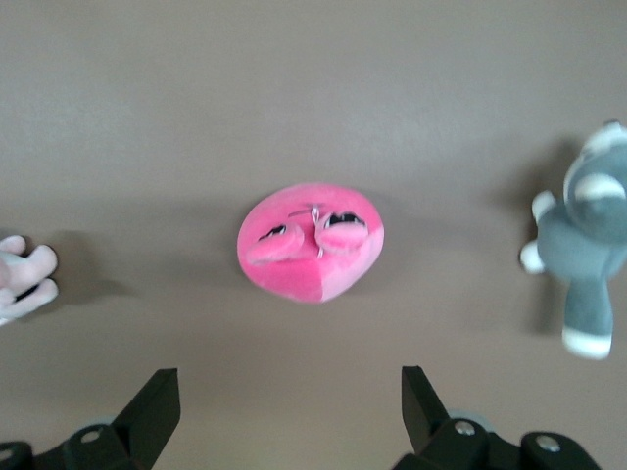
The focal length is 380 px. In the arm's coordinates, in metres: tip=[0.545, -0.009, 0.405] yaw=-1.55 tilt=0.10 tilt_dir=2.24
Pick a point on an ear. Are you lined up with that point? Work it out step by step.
Ear: pixel (281, 242)
Going straight down, the gripper lands at: (321, 251)
Offset right in the image ~ -0.037 m
Offset up in the image ~ 0.017 m
Image right, in the arm's axes = (cos(yaw), sin(yaw)) = (cos(-1.55), sin(-1.55)) = (0.021, -1.000)
Image up, in the arm's axes = (-sin(yaw), cos(yaw)) = (1.000, 0.021)
Move = offset right * image right + offset up * image up = -0.037 * (0.021, -1.000) + 0.017 * (1.000, 0.021) = (0.016, 0.037) m
Target = tip + move = (0.545, -0.009) + (0.016, 0.037) = (0.561, 0.028) m
Length of the move = sqrt(0.016**2 + 0.037**2) = 0.040 m
Lined up (within 0.02 m)? 0.040 >= 0.02, so no
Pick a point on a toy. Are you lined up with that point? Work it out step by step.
Toy: pixel (312, 237)
Going straight down, the gripper lands at: (321, 251)
Offset right in the image ~ -0.010 m
Offset up in the image ~ 0.015 m
Image right, in the arm's axes = (cos(yaw), sin(yaw)) = (cos(-1.55), sin(-1.55)) = (0.021, -1.000)
Image up, in the arm's axes = (-sin(yaw), cos(yaw)) = (1.000, 0.021)
Move = offset right * image right + offset up * image up = -0.010 * (0.021, -1.000) + 0.015 * (1.000, 0.021) = (0.015, 0.010) m
Target = tip + move = (0.545, -0.009) + (0.015, 0.010) = (0.560, 0.001) m
Length of the move = sqrt(0.015**2 + 0.010**2) = 0.018 m
Lined up (within 0.02 m)? 0.018 < 0.02, so yes
